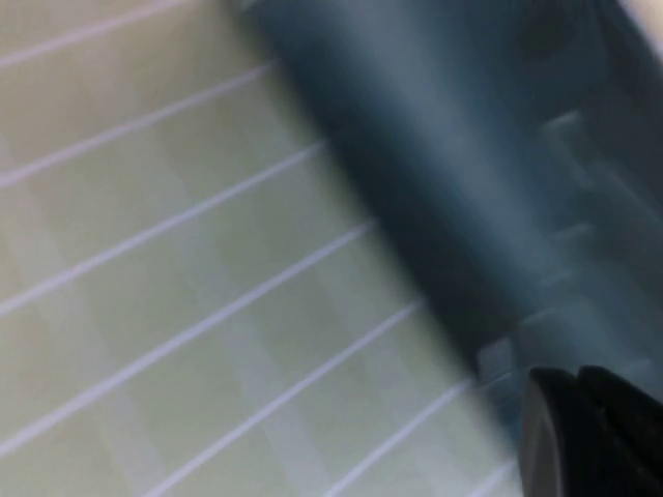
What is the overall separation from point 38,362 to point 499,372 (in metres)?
0.222

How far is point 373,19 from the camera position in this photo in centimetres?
36.9

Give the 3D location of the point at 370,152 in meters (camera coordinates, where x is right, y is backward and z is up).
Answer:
(0.023, -0.342, 0.057)

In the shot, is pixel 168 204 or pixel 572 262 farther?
pixel 572 262

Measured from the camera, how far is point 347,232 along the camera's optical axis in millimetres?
324

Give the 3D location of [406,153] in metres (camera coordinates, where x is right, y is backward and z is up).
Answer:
(0.044, -0.351, 0.058)

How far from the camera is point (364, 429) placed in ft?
0.971

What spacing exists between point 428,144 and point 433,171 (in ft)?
0.054

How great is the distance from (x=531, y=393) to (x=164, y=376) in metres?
0.192

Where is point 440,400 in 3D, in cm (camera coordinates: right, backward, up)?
(5.7, -31.6, -7.2)

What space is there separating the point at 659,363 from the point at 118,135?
33.3 centimetres

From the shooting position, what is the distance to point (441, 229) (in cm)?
34.5

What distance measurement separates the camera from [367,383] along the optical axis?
30.3cm

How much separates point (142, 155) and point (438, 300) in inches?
6.54

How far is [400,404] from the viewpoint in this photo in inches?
12.06

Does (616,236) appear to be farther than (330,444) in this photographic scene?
Yes

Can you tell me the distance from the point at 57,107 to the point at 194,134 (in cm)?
6.2

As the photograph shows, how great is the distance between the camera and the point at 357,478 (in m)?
0.287

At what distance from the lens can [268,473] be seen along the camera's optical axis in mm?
271

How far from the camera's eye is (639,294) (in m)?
0.391

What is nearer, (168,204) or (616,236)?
(168,204)
